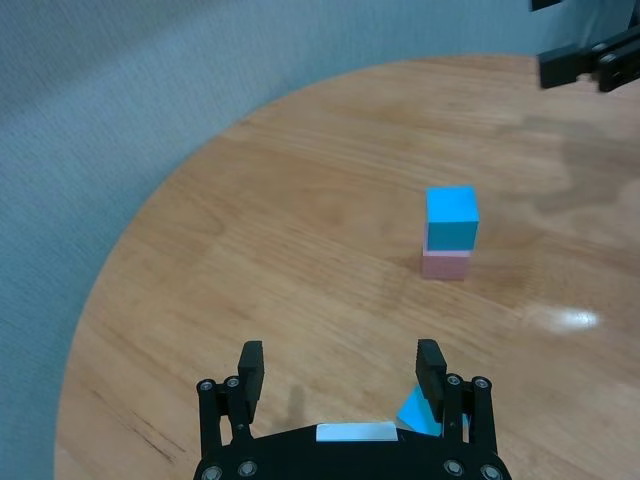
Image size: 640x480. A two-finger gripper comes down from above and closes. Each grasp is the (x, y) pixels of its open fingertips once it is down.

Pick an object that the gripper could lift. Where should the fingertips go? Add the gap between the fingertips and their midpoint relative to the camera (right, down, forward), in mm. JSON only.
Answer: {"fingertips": [[407, 234], [491, 236]], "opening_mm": 55, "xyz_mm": [91, -6, 269]}

